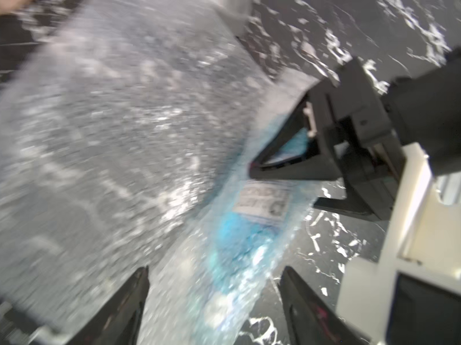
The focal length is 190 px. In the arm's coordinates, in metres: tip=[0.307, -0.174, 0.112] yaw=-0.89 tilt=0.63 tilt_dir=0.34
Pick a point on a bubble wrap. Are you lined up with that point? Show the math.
Bubble wrap: pixel (96, 155)
Where the gripper would land if lowered vertically: (193, 235)
Error right in the picture ≈ -0.089 m
Error up in the picture ≈ 0.072 m
Picture right, in the arm's axes = (cos(yaw), sin(yaw)) = (cos(-0.89), sin(-0.89)) = (0.629, -0.777)
Picture up, in the arm's axes = (-sin(yaw), cos(yaw)) = (0.777, 0.629)
Move = error right × picture right + error up × picture up = -0.089 × (0.629, -0.777) + 0.072 × (0.777, 0.629) = (0.000, 0.114) m
Target = tip + move = (0.307, -0.174) + (0.000, 0.114) = (0.307, -0.060) m
Distance to move = √(0.000² + 0.114²) = 0.114 m
Lined up (within 0.02 m)? 0.114 ≥ 0.02, so no
